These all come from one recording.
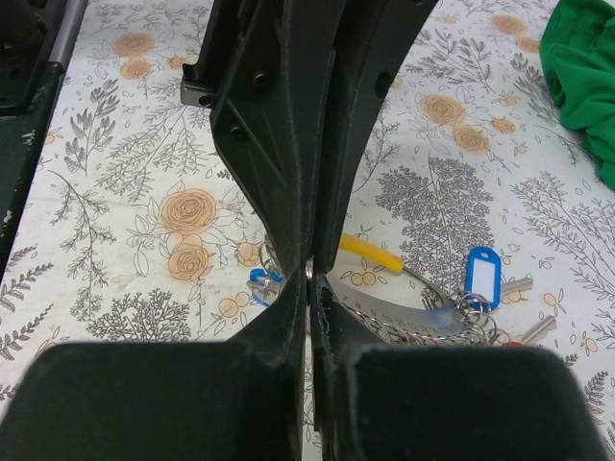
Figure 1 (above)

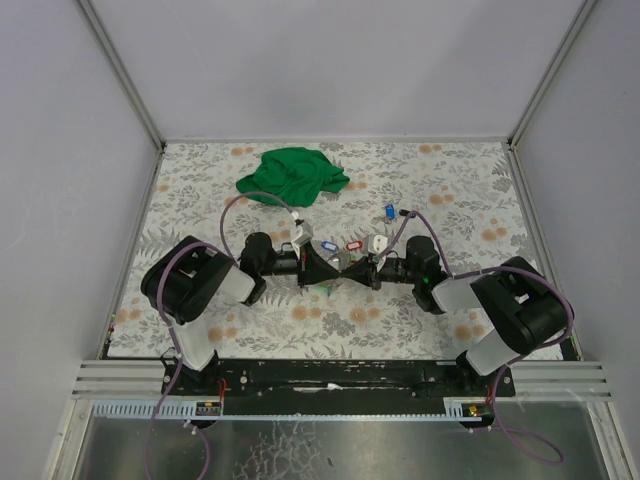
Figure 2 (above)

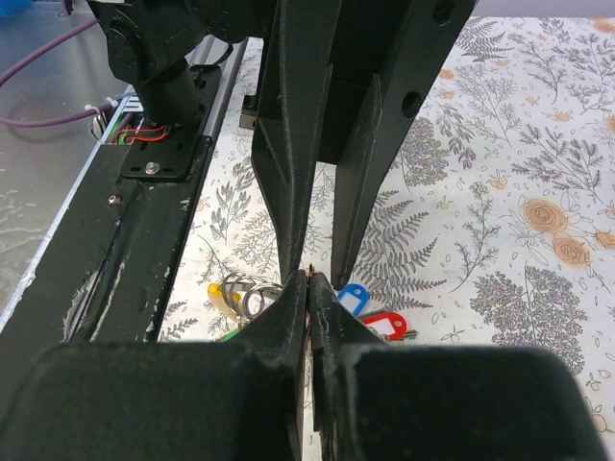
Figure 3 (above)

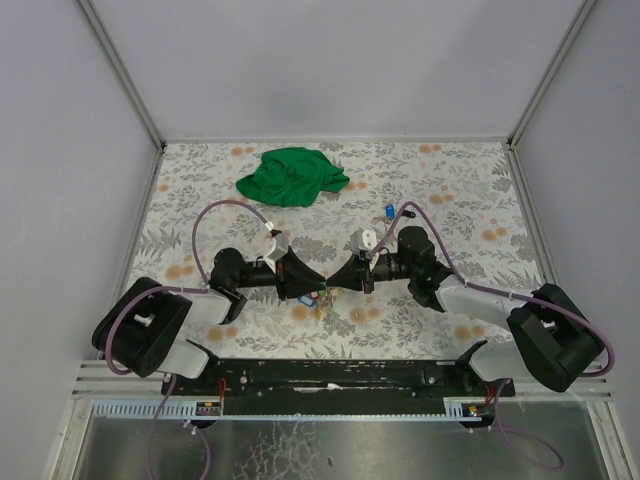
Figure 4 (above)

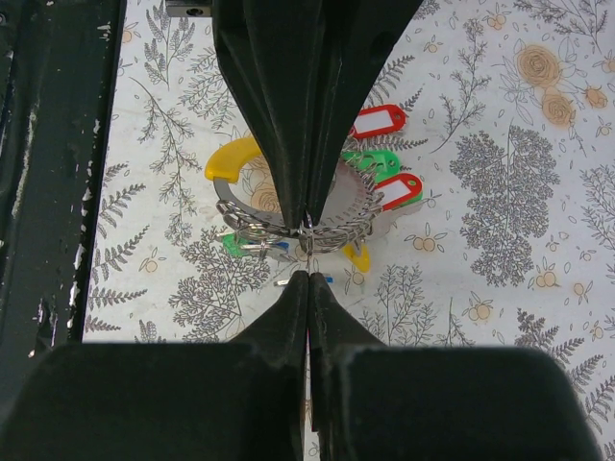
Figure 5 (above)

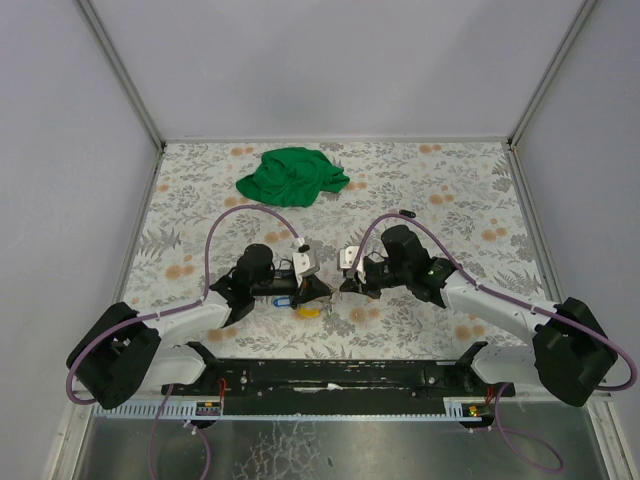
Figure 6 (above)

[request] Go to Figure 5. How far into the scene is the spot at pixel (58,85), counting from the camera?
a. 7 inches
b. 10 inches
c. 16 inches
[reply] b
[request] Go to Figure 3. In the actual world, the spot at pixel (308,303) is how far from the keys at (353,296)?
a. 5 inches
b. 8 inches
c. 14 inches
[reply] b
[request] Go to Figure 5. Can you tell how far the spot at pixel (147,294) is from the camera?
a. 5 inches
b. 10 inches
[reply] b
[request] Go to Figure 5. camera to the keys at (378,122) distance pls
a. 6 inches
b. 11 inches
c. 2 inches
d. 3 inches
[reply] b
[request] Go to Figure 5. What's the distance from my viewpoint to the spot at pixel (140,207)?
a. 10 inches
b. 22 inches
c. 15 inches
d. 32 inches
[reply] a
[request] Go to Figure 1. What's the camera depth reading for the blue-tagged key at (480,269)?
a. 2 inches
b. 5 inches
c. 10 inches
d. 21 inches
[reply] c
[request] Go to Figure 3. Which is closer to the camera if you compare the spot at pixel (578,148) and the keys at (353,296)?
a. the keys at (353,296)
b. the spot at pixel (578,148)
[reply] a
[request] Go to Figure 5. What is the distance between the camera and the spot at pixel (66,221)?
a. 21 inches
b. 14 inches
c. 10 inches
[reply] c
